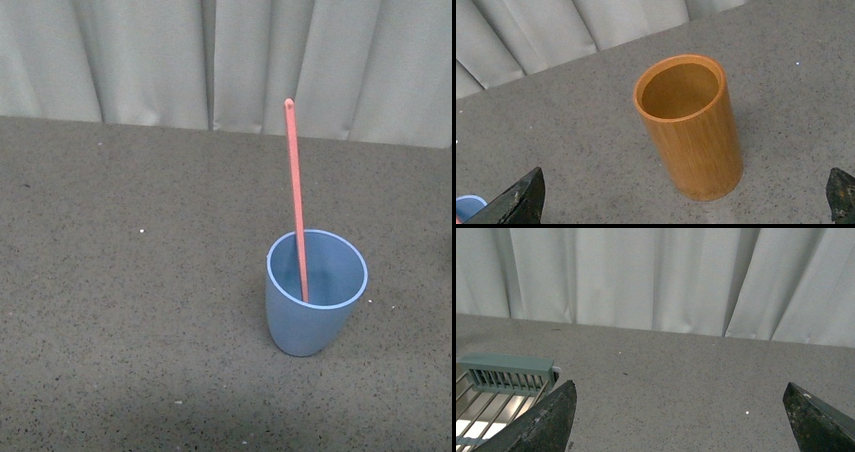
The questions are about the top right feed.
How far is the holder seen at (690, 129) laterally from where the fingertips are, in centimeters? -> Estimate: 2.4 cm to the right.
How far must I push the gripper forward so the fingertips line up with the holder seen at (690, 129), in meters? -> Roughly 0.157 m ahead of the tips.
